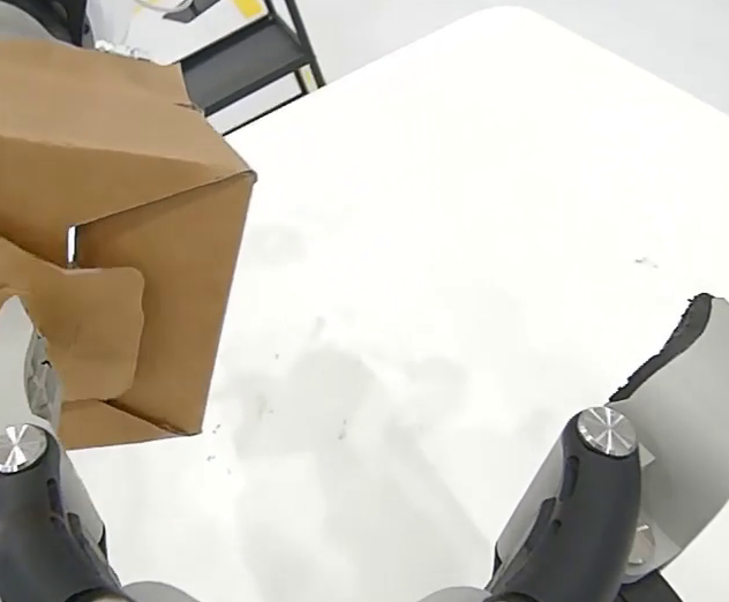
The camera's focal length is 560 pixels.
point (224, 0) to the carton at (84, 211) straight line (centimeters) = 269.0
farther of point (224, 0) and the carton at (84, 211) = point (224, 0)
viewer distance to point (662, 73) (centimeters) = 150.0
